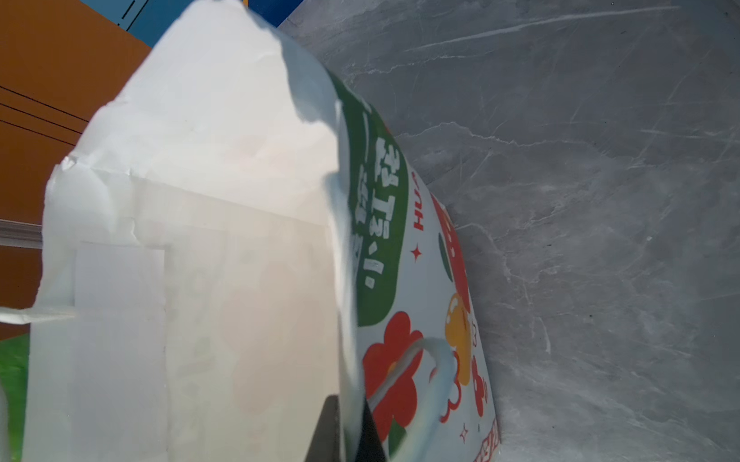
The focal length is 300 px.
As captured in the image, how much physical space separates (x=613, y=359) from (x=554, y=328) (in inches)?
1.58

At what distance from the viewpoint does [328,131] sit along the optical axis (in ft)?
0.227

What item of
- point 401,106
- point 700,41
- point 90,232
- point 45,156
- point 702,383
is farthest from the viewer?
point 45,156

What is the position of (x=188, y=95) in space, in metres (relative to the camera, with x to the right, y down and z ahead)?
(-0.063, -0.044, 0.100)

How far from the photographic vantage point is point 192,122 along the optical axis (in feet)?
0.370

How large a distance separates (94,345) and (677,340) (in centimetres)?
35.8

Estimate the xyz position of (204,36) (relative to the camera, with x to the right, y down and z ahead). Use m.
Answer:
(-0.046, -0.051, 0.082)

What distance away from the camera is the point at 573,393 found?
251 mm

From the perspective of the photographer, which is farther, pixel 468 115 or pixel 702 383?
pixel 468 115

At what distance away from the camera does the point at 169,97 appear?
10.2cm

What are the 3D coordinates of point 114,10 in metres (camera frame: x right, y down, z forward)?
(-0.362, -0.294, 0.406)

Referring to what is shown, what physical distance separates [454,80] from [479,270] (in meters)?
0.192

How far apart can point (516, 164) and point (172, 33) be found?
28.8 cm

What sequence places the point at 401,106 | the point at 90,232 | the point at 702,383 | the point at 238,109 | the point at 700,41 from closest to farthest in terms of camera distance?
the point at 238,109
the point at 90,232
the point at 702,383
the point at 700,41
the point at 401,106

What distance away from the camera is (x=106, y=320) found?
0.431ft

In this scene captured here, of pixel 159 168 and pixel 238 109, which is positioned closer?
pixel 238 109

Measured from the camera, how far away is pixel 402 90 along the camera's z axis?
0.366 metres

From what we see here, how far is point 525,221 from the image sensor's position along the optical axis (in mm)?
287

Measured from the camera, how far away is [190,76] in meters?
0.093

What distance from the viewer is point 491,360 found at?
28.0cm

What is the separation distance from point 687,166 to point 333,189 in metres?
0.306

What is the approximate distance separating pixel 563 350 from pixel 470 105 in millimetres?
229

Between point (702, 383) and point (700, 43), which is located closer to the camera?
point (702, 383)
